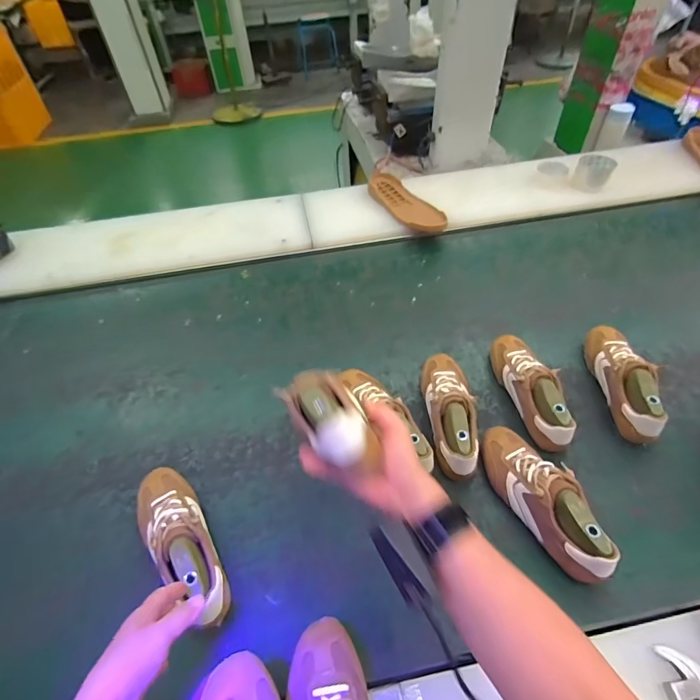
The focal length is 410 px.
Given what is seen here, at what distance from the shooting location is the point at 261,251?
1.030m

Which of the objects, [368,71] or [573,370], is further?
[368,71]

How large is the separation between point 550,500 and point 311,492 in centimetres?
35.1

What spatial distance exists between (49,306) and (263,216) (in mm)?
549

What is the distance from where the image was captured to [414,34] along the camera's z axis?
119.7 centimetres

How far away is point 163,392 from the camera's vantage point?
0.790m

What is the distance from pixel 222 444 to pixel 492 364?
0.523m

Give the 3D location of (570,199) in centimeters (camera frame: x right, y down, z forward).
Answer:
(61.5, -41.9, 113.4)

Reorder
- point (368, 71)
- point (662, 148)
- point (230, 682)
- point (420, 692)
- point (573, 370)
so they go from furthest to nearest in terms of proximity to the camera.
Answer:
point (368, 71) > point (662, 148) > point (573, 370) > point (420, 692) > point (230, 682)

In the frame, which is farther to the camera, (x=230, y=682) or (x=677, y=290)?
(x=677, y=290)

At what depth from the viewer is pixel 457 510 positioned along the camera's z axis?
393mm

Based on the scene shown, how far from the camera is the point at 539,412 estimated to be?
0.661 metres

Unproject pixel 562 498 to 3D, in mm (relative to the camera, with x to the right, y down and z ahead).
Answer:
(283, 198, 540)

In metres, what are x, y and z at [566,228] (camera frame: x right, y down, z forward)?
(0.592, -0.333, 1.111)

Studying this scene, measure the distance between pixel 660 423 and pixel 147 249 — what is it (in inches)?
45.42

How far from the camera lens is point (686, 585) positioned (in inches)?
21.57

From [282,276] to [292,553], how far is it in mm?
621

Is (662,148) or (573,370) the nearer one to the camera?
(573,370)

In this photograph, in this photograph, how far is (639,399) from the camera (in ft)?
2.136

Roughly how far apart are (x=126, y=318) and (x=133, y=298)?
6.9 centimetres

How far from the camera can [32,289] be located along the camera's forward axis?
1001mm

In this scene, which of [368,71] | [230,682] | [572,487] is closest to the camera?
[230,682]

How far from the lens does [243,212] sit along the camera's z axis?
3.605 ft
